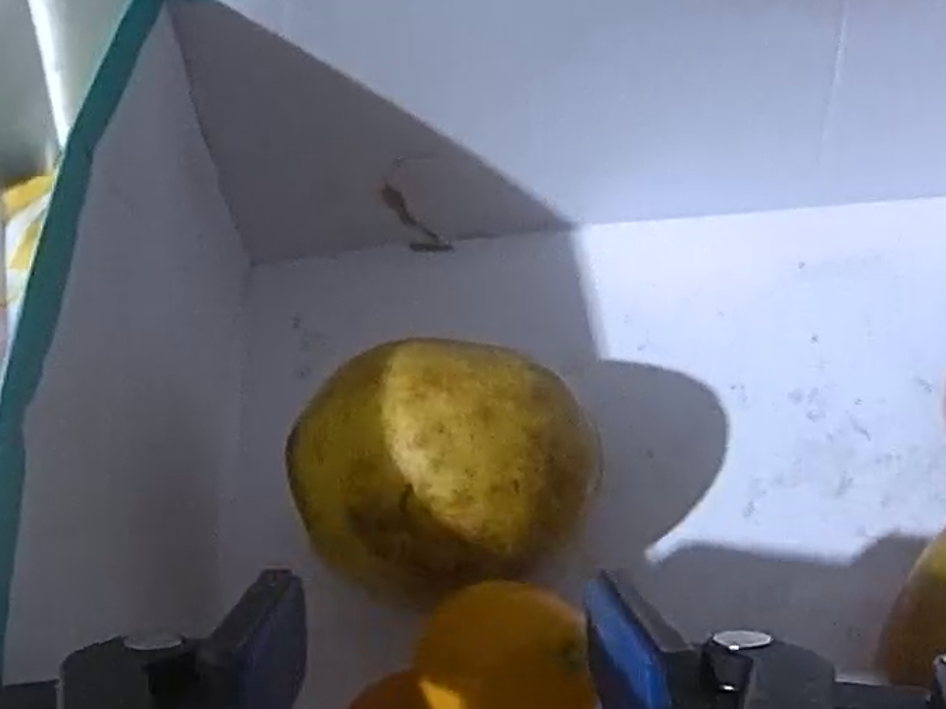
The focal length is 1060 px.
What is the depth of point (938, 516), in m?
0.232
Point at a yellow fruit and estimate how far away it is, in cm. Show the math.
Position in the image: (440, 463)
Edges: (295, 501), (588, 423)
Size in the image = √((588 − 295)² + (501 − 423)²) = 303 px
Physical size ≈ 6.2 cm
Depth = focal length × physical size ÷ size in the image = 1060 × 6.2 ÷ 303 = 21.7 cm
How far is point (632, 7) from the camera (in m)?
0.245
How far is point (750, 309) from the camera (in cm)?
27.7
